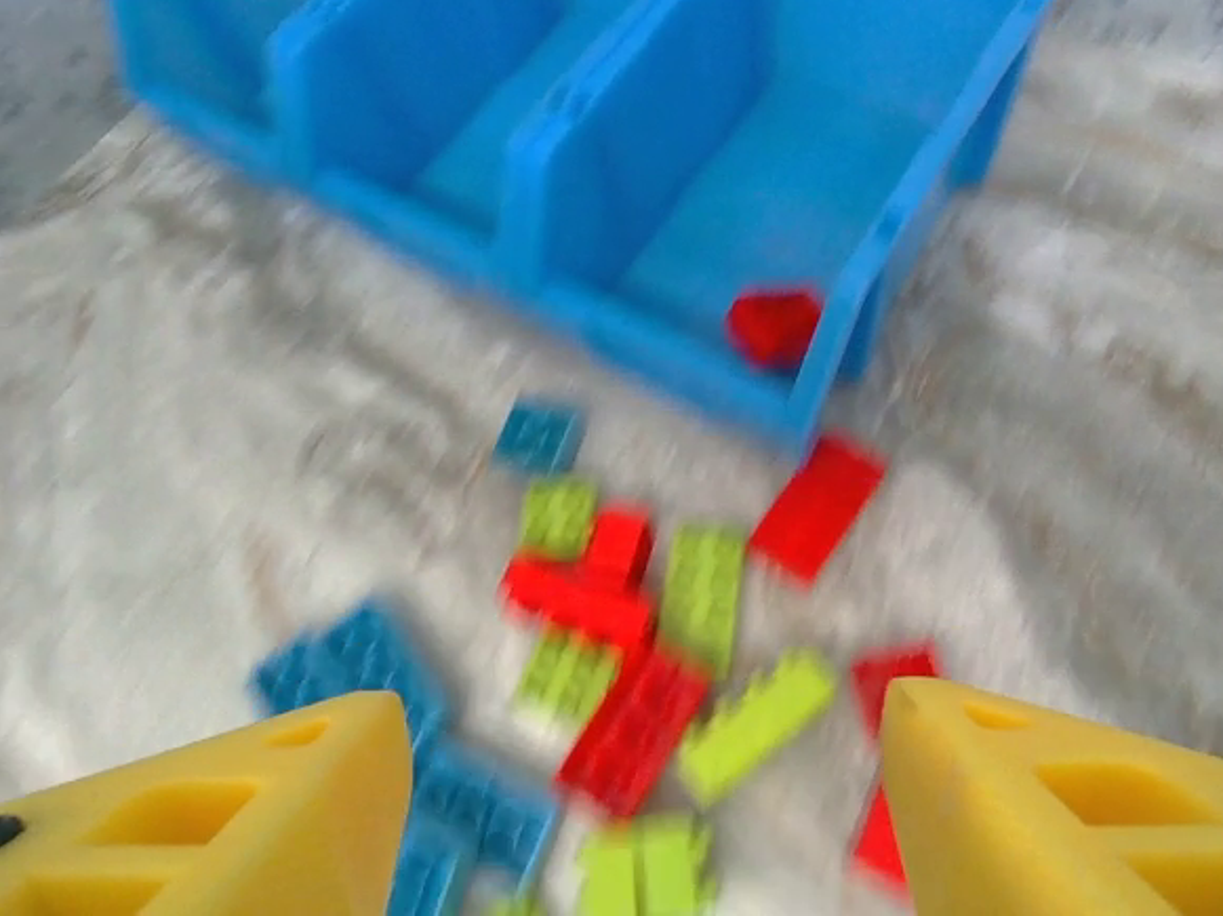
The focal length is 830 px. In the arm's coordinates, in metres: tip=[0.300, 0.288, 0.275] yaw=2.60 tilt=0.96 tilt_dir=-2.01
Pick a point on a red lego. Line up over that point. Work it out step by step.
Red lego: pixel (775, 323)
Spot straight below the gripper: (743, 827)
Gap right in the image ≈ 0.034 m
Gap up in the image ≈ 0.209 m
Image right, in the arm's axes = (cos(yaw), sin(yaw)) = (cos(2.60), sin(2.60)) = (-0.857, 0.516)
Image up, in the arm's axes = (-sin(yaw), cos(yaw)) = (-0.516, -0.857)
Move = gap right × image right + gap up × image up = 0.034 × (-0.857, 0.516) + 0.209 × (-0.516, -0.857) = (-0.137, -0.162) m
New position = tip + move = (0.300, 0.288) + (-0.137, -0.162) = (0.163, 0.126) m
Distance to move = √((-0.137)² + (-0.162)²) = 0.212 m
Lined up before the move (within 0.02 m)? 0.212 ≥ 0.02, so no
